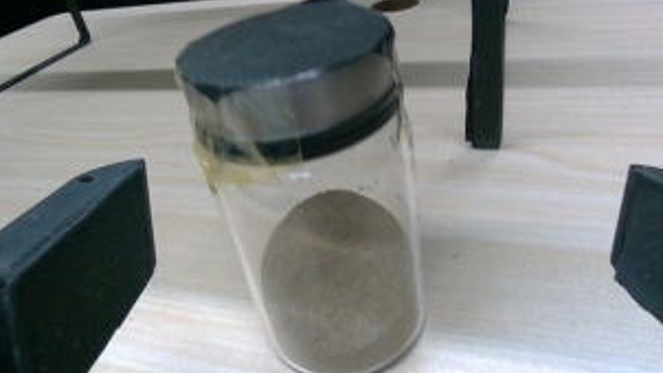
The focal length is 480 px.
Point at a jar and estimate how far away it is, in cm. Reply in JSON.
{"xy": [288, 77], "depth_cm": 9.8}
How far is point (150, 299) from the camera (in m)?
0.197
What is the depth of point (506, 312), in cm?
16.5
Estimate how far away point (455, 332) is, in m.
0.161
